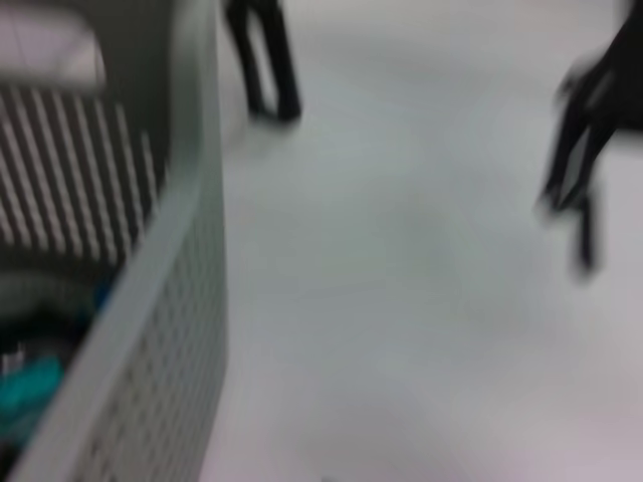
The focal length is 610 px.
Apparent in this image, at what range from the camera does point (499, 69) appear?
580 millimetres

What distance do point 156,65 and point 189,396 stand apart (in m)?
0.132

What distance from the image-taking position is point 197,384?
0.245m

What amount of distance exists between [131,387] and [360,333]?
198 mm

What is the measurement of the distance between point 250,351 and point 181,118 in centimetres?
19.0

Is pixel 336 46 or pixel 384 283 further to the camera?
pixel 336 46

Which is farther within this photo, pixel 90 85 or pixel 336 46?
pixel 336 46

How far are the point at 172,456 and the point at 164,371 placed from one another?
0.043 meters

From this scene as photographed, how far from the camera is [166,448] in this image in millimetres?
211

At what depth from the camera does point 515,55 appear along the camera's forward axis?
0.601m

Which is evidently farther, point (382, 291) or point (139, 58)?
point (382, 291)

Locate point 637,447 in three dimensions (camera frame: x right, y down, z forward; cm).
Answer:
(16.1, 10.1, 30.8)

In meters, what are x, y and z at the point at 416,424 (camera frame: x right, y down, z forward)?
(0.051, 0.091, 0.311)

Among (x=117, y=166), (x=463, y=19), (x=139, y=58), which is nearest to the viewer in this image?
(x=139, y=58)

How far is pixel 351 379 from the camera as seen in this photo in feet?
1.079

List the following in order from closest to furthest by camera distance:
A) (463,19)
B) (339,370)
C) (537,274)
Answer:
(339,370) → (537,274) → (463,19)

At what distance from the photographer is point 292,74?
427 mm

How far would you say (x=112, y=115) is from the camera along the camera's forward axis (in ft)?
0.889

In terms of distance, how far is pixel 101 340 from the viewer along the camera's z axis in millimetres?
144

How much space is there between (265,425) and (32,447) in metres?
0.191

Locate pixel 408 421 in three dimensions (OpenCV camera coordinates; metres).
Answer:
(0.048, 0.090, 0.312)

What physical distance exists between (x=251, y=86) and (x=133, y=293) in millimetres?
313

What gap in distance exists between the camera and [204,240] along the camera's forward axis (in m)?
0.225
